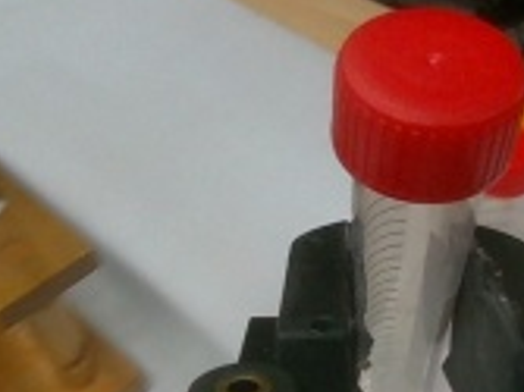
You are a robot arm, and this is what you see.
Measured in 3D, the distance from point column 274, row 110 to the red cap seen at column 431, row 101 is 34.7 cm.
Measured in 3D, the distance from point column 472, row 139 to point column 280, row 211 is 28.6 cm.
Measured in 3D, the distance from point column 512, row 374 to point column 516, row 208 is 12.4 cm.
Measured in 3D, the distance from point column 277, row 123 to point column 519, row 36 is 139.7 cm.
